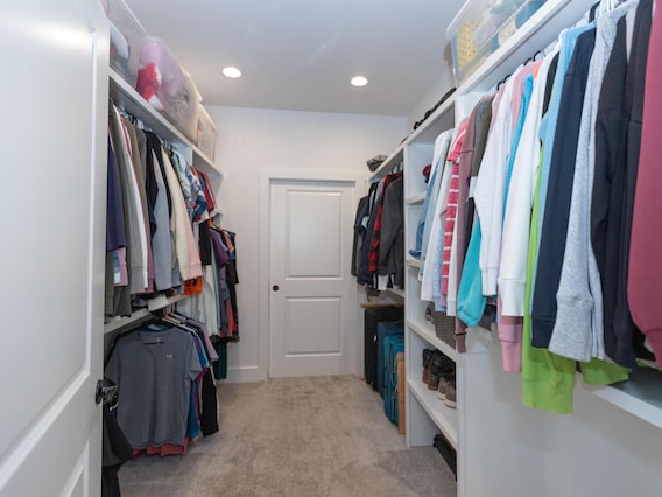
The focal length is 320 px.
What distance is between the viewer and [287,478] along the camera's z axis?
1678 millimetres

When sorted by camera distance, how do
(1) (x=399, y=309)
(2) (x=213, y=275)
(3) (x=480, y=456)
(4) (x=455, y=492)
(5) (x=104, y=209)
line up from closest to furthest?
1. (5) (x=104, y=209)
2. (3) (x=480, y=456)
3. (4) (x=455, y=492)
4. (2) (x=213, y=275)
5. (1) (x=399, y=309)

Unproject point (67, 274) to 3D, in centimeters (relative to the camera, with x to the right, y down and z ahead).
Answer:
(-55, 6, 70)

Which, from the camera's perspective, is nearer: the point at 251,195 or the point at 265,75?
the point at 265,75

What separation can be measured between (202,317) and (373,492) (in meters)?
1.49

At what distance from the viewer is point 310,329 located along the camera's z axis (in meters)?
3.16

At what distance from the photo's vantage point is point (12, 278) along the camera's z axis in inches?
20.0

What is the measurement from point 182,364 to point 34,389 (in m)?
1.34

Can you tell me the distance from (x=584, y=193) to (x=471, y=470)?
1260 millimetres

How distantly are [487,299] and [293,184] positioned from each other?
8.19ft

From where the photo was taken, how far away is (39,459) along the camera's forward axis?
0.59 metres

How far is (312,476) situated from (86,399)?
1.31 m

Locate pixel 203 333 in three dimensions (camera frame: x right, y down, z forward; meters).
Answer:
(-0.79, 0.52, 2.03)

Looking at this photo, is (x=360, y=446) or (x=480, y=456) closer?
(x=480, y=456)

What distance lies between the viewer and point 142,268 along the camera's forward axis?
4.20 feet

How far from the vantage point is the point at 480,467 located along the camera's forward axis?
133cm

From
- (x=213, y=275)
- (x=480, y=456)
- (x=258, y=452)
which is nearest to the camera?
(x=480, y=456)

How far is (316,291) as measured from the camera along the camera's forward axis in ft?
10.4

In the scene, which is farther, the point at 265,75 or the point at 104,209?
the point at 265,75

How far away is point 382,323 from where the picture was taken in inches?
103

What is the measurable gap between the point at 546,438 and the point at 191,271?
1.79m

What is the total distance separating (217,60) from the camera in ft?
7.48

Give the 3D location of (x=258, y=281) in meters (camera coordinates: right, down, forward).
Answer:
(-0.69, 0.32, 3.09)
